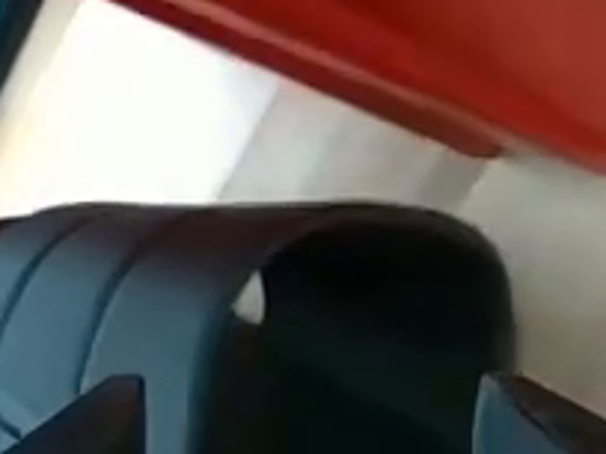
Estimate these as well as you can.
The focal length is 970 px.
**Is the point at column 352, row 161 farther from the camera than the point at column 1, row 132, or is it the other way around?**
The point at column 1, row 132.

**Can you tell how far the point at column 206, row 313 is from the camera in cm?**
14.1 cm.

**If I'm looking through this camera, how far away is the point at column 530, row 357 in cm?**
21.6 cm.

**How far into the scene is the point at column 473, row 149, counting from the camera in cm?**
22.4 cm.

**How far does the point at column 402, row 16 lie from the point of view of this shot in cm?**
14.2 cm.

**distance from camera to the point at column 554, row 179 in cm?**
22.1 cm.

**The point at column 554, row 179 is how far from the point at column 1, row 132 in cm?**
25.9 cm.

